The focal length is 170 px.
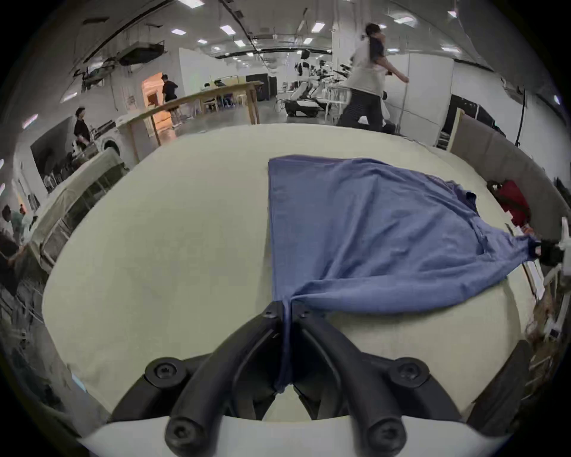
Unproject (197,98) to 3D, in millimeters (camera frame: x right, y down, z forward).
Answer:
(-847, -1253, 1163)

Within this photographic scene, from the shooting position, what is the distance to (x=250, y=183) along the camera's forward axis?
36.7cm

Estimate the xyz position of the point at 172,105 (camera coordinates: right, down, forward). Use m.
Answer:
(-1.132, -1.239, 1.132)

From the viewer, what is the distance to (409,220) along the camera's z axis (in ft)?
0.787

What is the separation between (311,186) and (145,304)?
352mm

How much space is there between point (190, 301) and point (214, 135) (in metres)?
0.839

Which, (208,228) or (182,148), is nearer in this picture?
(208,228)

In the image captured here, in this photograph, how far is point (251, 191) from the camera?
13.53 inches

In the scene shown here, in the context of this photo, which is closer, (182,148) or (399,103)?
(182,148)

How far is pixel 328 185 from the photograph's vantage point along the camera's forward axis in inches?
12.56

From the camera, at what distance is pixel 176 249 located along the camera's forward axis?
0.784 ft

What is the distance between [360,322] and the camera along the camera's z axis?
0.153 meters

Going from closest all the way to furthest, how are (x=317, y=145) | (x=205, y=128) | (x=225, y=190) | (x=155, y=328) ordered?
(x=155, y=328)
(x=225, y=190)
(x=317, y=145)
(x=205, y=128)

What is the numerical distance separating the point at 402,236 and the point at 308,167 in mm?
272

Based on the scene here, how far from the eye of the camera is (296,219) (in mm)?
262

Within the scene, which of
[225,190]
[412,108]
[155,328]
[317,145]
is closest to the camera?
[155,328]

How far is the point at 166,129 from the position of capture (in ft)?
13.384

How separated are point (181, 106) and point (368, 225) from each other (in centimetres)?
724.6

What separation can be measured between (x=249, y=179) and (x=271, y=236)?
195mm

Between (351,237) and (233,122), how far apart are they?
415.9 cm

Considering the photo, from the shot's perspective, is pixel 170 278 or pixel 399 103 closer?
pixel 170 278

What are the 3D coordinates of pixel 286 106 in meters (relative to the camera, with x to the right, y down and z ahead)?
(0.022, -2.524, 2.880)

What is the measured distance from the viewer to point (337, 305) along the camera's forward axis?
0.480 feet
